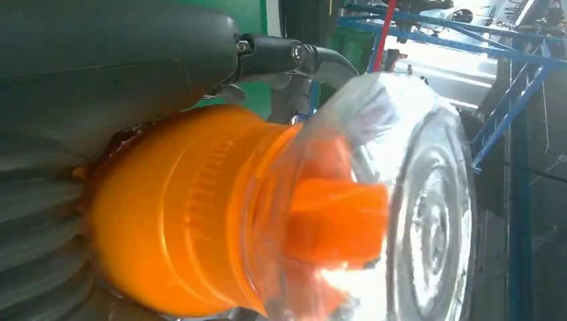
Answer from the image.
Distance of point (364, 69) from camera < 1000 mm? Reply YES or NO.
NO
